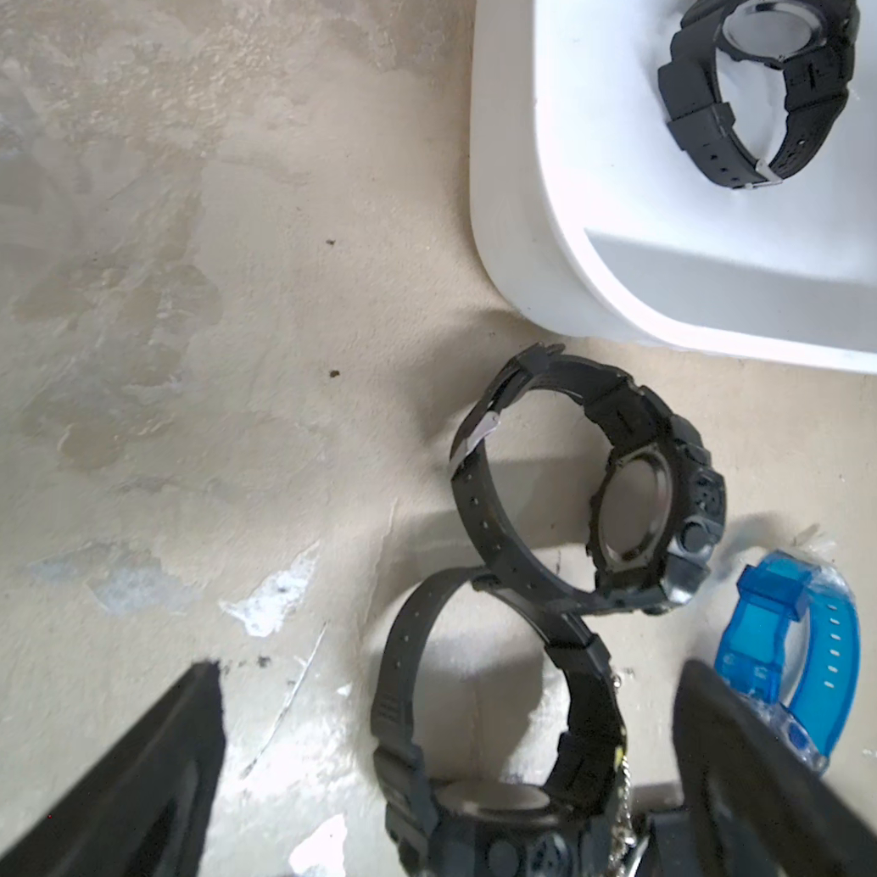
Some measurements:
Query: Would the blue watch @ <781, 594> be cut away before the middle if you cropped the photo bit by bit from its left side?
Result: No.
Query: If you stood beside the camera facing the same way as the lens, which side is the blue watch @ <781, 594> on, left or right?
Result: Right.
